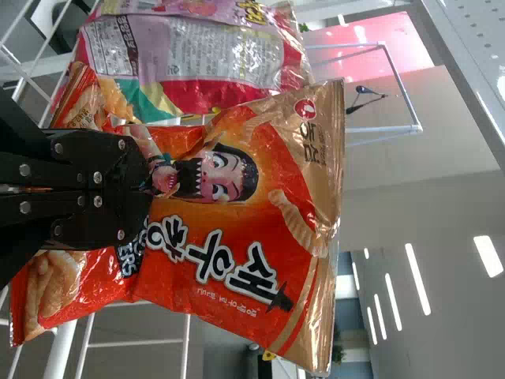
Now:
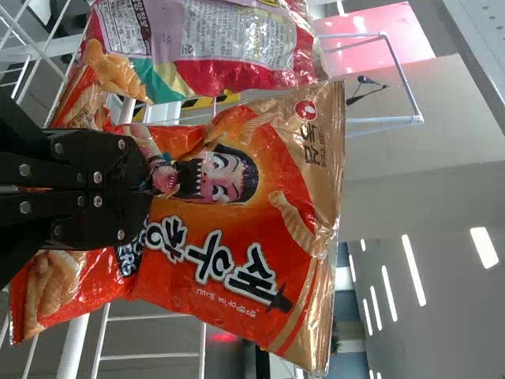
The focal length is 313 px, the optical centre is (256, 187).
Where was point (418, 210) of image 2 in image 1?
[419, 219]
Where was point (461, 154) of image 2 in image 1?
[461, 162]
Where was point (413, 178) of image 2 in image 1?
[413, 186]
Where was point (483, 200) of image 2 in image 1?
[485, 208]
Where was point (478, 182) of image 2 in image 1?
[479, 191]
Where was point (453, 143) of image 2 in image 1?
[453, 151]
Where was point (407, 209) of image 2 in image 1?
[408, 218]
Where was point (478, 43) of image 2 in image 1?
[466, 60]
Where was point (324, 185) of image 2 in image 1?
moved
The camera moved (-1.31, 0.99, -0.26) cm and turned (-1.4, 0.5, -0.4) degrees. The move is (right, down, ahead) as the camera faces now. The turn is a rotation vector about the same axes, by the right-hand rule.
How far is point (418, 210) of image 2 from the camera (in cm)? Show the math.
In image 1: (419, 219)
Lens distortion: small
Corrected for the turn = (419, 219) rotated by (1.4, -0.5, 0.4) degrees = (415, 212)
Disparity in x = 415 - 418 = -3 px, too small to triangulate
Depth by eye ≈ 156.0 cm
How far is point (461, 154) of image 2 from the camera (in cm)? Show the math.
In image 1: (461, 162)
Lens distortion: small
Corrected for the turn = (461, 162) rotated by (1.4, -0.5, 0.4) degrees = (458, 156)
Disparity in x = 458 - 461 = -3 px, too small to triangulate
Depth by eye ≈ 128.9 cm
